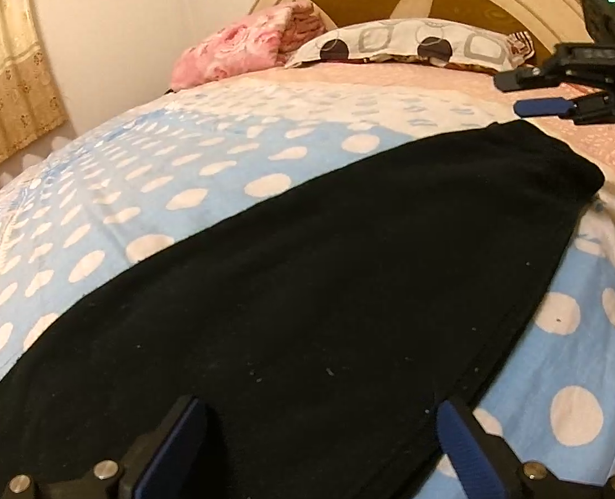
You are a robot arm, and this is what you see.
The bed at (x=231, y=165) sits 29 cm from the camera.
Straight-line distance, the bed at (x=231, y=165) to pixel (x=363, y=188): 14 cm.
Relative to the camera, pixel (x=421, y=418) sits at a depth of 10 cm.
